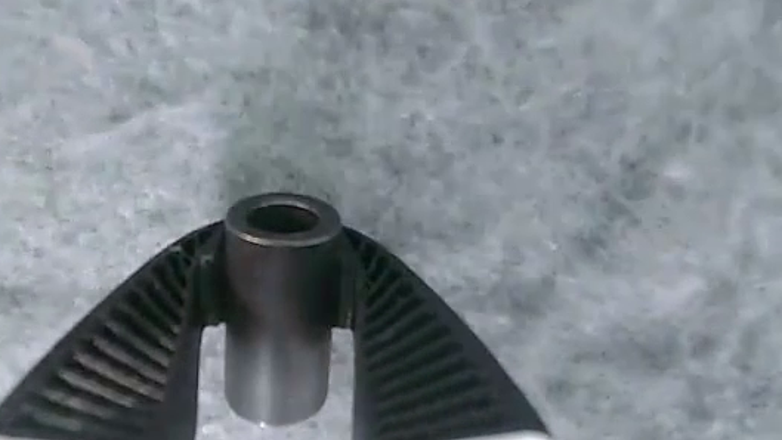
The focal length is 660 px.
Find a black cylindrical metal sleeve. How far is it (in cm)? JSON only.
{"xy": [284, 239], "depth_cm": 10.4}
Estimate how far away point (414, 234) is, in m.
0.125
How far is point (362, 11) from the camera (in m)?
0.111
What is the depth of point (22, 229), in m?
0.128
